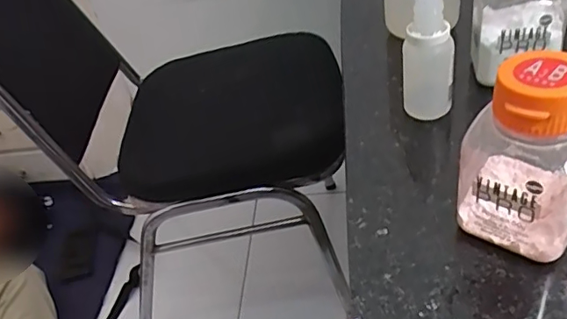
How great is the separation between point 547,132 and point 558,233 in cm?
4.7

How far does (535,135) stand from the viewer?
6.93 inches

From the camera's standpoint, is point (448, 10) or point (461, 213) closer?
point (461, 213)

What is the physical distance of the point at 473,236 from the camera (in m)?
0.217

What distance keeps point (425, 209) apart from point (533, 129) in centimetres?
7.0

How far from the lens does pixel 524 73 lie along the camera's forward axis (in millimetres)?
178

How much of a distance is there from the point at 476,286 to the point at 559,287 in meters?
0.029

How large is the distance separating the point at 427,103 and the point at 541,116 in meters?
0.108

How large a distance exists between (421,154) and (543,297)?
0.304 feet

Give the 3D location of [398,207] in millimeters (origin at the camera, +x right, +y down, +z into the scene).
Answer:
(52, 22, 237)

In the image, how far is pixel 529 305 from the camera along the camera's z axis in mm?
192

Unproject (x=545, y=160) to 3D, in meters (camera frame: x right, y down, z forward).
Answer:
(0.098, 0.000, 0.198)

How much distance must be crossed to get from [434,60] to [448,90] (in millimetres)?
20

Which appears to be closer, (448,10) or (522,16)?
(522,16)

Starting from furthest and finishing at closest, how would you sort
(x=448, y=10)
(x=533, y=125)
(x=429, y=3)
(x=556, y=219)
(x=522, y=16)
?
(x=448, y=10) → (x=522, y=16) → (x=429, y=3) → (x=556, y=219) → (x=533, y=125)

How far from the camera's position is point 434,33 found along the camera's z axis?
0.831ft

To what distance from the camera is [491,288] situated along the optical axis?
0.199 meters

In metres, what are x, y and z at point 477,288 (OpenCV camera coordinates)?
(0.074, 0.049, 0.200)

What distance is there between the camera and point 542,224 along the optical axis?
8.00 inches

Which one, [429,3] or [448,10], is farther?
[448,10]

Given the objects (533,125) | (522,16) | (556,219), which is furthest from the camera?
(522,16)

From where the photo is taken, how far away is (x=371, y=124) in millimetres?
293

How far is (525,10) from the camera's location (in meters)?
0.293
